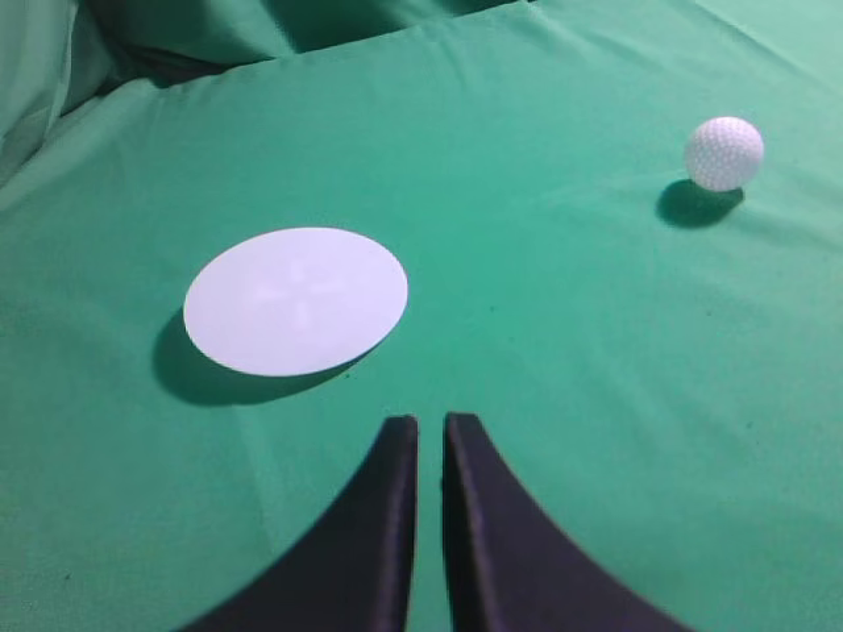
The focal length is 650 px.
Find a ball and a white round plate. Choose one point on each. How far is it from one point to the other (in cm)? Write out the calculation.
Ball: pixel (725, 152), depth ≈ 34.6 cm
White round plate: pixel (297, 302), depth ≈ 34.8 cm
Difference across the image ≈ 24.1 cm
Depth difference = 34.8 - 34.6 = 0.2 cm
Total distance = √(difference across the image² + depth difference²) = √(24.1² + 0.2²) = 24.1 cm
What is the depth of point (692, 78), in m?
0.485
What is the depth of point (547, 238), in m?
0.366
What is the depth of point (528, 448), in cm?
26.3
